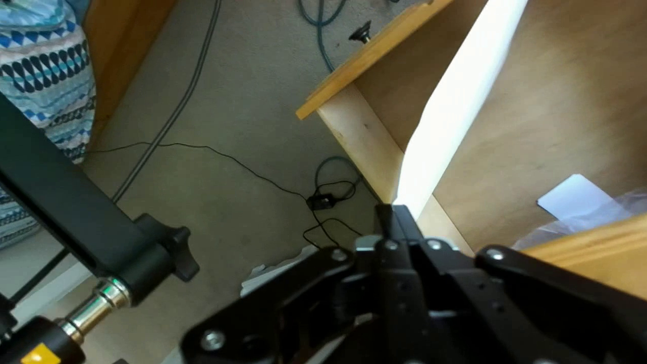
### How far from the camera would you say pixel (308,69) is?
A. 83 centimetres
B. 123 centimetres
B.

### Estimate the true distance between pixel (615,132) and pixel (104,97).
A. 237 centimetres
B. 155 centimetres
B.

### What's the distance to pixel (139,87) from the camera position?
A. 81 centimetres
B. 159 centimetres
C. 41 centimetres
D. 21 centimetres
B.

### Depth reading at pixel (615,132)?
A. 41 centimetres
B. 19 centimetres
A.

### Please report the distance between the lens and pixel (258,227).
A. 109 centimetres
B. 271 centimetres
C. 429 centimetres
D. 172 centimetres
D.

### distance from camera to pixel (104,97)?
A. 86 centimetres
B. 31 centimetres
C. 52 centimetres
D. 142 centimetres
D.

